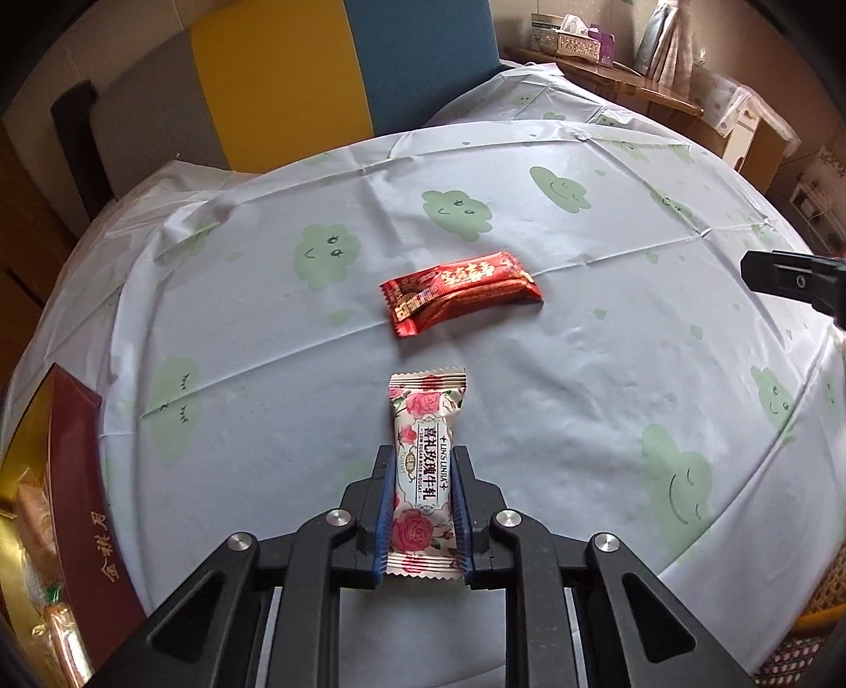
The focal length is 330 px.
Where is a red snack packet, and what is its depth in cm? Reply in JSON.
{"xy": [460, 291], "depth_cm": 15.1}
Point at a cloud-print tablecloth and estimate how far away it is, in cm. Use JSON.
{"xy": [582, 397], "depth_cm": 13.6}
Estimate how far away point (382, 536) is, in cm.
7.8
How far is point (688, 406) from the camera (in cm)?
12.6
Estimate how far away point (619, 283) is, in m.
0.167
